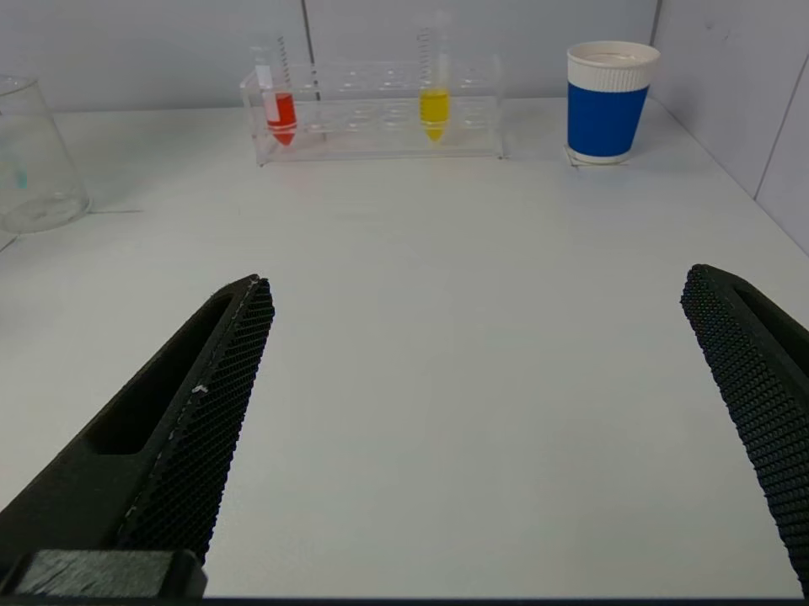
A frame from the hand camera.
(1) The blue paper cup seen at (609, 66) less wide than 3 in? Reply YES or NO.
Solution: YES.
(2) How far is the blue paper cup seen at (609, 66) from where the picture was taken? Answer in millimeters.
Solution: 440
